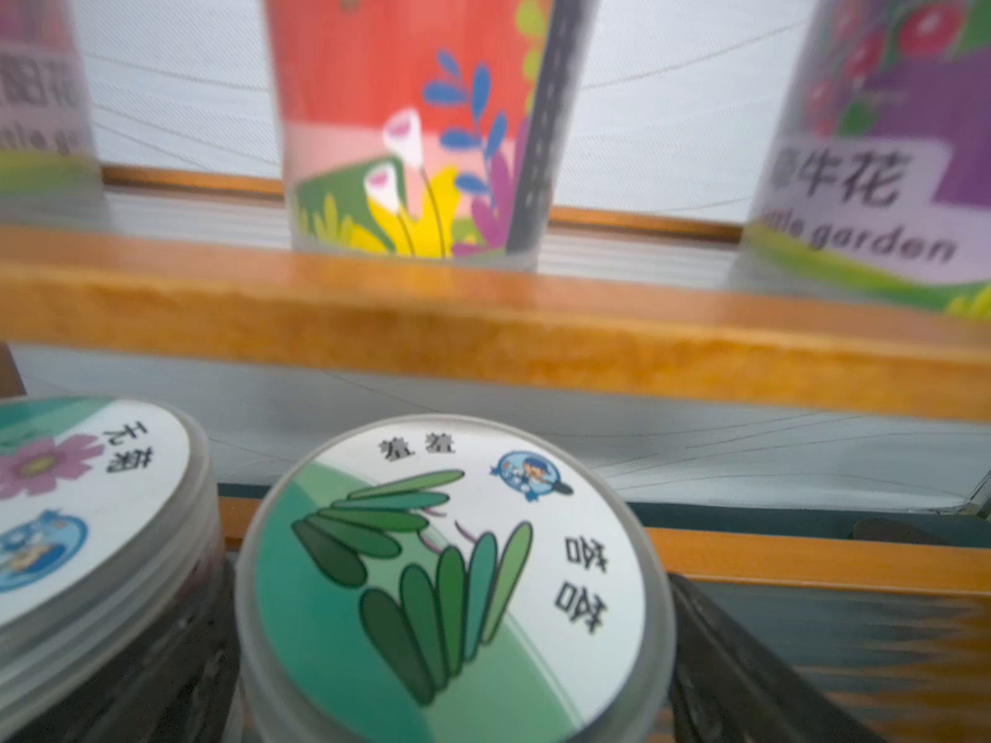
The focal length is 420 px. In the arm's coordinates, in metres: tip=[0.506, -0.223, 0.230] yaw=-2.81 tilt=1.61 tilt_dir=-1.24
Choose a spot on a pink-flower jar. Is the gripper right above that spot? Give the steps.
Pink-flower jar: pixel (10, 533)
Spot straight below the gripper: (449, 594)
Gap right in the picture ≈ -0.080 m
Gap up in the picture ≈ -0.009 m, ignoring height (the point only appears above the landing spot because of the viewpoint)
Picture right, in the arm's axes = (cos(yaw), sin(yaw)) = (cos(-2.81), sin(-2.81)) = (-0.946, -0.326)
Picture up, in the arm's axes = (-sin(yaw), cos(yaw)) = (0.326, -0.946)
Move = gap right × picture right + gap up × picture up = -0.080 × (-0.946, -0.326) + (-0.009) × (0.326, -0.946) = (0.073, 0.035) m
Target = tip + move = (0.506, -0.223) + (0.073, 0.035) = (0.579, -0.188) m
Distance to move = √(0.073² + 0.035²) = 0.081 m
Lined up (within 0.02 m)? 0.081 ≥ 0.02, so no
